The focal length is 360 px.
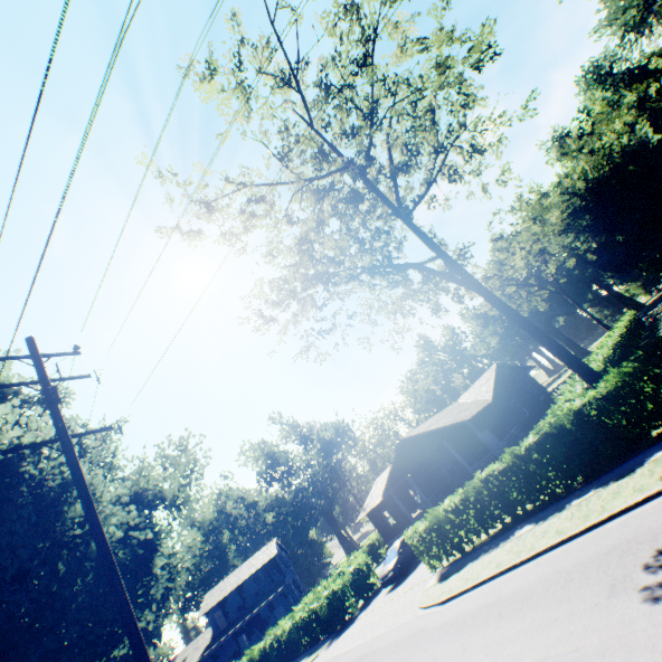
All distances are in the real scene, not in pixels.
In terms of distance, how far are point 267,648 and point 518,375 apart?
3142 centimetres

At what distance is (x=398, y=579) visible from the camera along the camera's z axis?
23.2m

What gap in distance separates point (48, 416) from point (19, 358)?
38.8 ft

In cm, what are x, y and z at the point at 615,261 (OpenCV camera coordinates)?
(3735, -925, 4785)

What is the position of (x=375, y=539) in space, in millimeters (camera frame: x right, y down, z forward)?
(4990, 23672, 40639)

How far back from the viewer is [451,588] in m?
13.8

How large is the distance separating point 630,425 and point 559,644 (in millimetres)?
8123

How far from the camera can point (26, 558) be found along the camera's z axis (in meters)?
13.5

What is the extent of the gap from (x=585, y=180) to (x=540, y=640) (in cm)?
4678

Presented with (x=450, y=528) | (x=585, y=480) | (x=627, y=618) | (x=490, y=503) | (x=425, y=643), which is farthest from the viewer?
(x=450, y=528)

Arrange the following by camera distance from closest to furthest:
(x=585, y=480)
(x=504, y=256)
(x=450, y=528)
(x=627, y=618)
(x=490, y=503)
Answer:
(x=627, y=618)
(x=585, y=480)
(x=490, y=503)
(x=450, y=528)
(x=504, y=256)

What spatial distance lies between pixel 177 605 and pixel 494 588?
7162 cm

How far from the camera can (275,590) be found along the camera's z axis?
41268 millimetres

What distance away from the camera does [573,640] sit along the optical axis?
6.68 metres

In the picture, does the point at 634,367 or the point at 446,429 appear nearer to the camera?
the point at 634,367

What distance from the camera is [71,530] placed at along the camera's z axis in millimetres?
16655

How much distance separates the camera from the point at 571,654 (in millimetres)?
6384

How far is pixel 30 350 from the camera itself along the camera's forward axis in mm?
8681

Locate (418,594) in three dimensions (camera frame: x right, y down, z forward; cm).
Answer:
(406, 1219, 1658)

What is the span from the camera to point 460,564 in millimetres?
15667

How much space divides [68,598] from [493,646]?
68.9 ft

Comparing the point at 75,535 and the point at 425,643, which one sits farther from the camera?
the point at 75,535

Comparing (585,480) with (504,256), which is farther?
(504,256)
